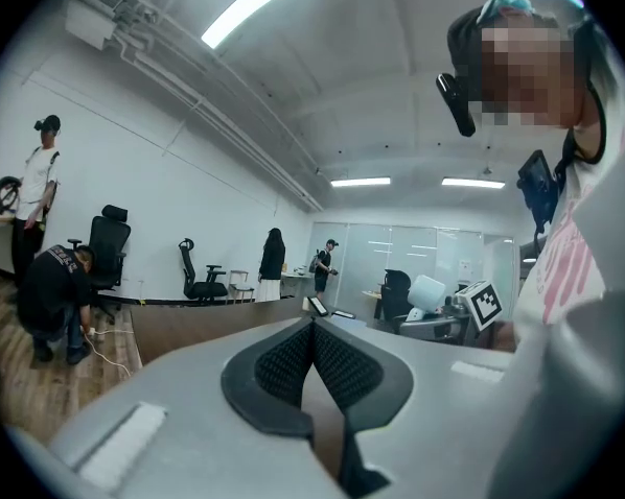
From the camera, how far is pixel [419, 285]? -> 0.25 m from the camera.
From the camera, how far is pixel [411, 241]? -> 3.33 m from the camera.
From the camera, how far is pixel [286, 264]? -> 4.20 m from the camera.
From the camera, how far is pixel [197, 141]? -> 1.81 m from the camera.
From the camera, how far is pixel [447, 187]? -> 3.02 m from the camera.
